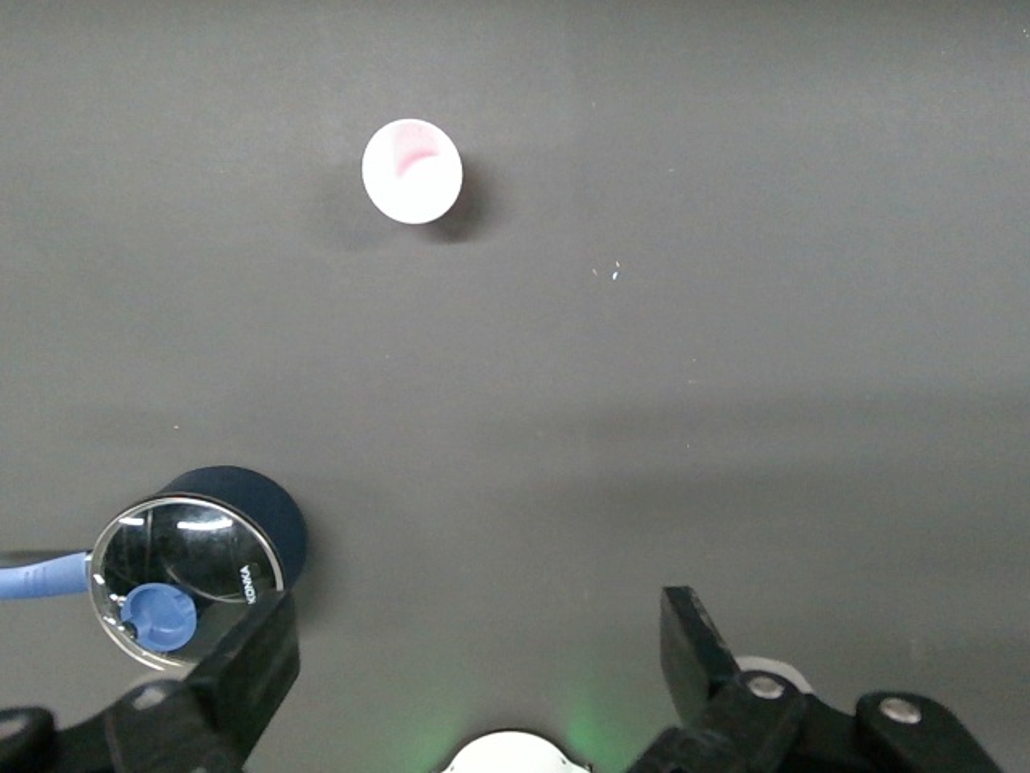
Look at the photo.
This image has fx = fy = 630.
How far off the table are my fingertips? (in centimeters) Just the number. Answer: 44.0
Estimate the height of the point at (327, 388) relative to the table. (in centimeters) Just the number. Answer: 0.0
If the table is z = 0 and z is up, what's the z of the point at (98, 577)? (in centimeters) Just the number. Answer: 8.5
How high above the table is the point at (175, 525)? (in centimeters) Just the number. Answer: 7.2
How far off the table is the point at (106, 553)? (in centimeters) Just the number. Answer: 8.0
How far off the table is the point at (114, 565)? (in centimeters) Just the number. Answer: 8.0
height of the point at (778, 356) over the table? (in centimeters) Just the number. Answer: 0.0
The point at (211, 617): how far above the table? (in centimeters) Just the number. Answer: 9.4
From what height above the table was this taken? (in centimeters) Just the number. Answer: 58.4
